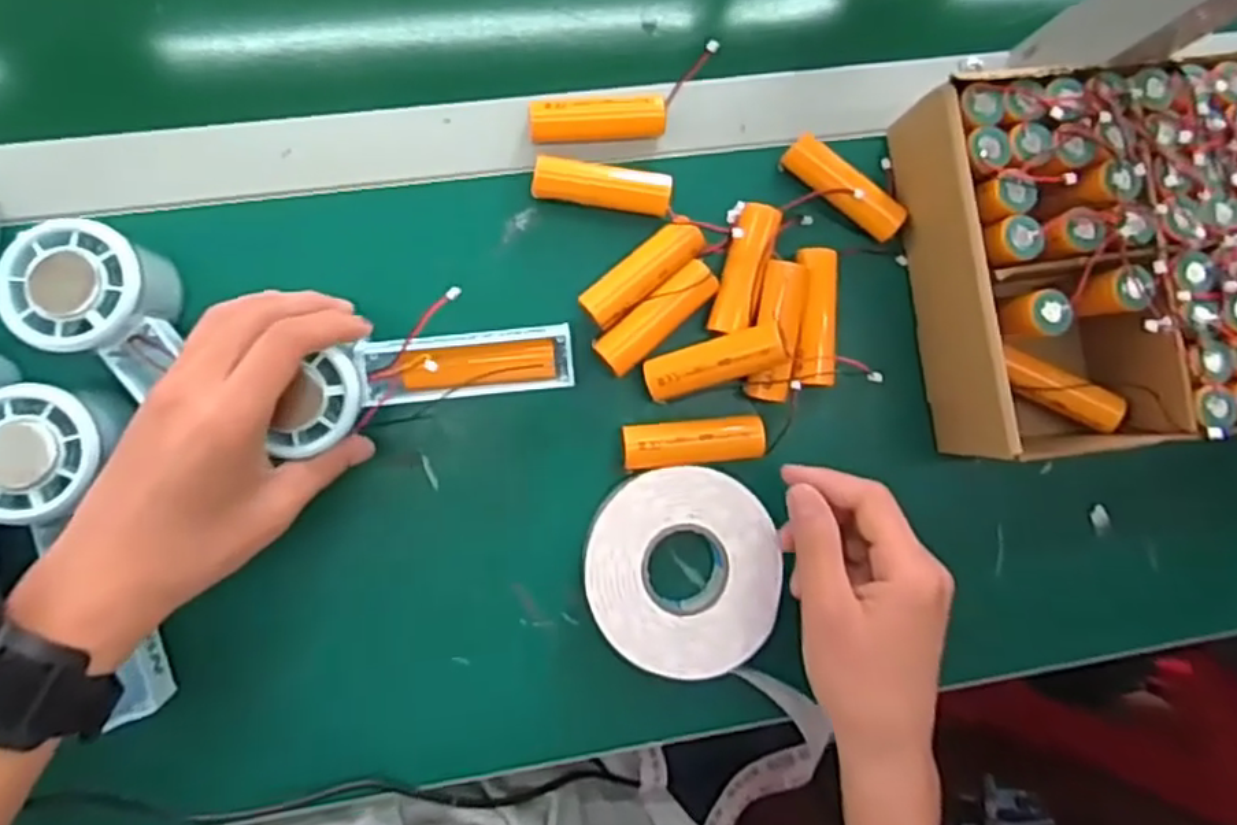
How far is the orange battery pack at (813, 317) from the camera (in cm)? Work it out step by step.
Endpoints: (818, 247), (815, 387)
Actual size ≈ 7.4 cm
Size in pixels = √((818 − 815)² + (387 − 247)²) = 140 px
Focal length ≈ 840 px
Distance from the camera = focal length × actual size ÷ size in pixels = 840 × 7.4 ÷ 140 = 44.4 cm
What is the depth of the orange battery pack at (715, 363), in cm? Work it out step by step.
Endpoints: (643, 380), (784, 345)
Actual size ≈ 7.3 cm
Size in pixels = √((784 − 643)² + (380 − 345)²) = 145 px
Distance from the camera = focal length × actual size ÷ size in pixels = 840 × 7.3 ÷ 145 = 42.3 cm
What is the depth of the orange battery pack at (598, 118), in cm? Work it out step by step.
Endpoints: (527, 121), (667, 115)
Actual size ≈ 7.5 cm
Size in pixels = √((667 − 527)² + (121 − 115)²) = 140 px
Distance from the camera = focal length × actual size ÷ size in pixels = 840 × 7.5 ÷ 140 = 45.0 cm
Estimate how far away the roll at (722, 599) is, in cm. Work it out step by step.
Endpoints: (683, 467), (684, 682)
Actual size ≈ 10.8 cm
Size in pixels = √((684 − 683)² + (682 − 467)²) = 215 px
Distance from the camera = focal length × actual size ÷ size in pixels = 840 × 10.8 ÷ 215 = 42.2 cm
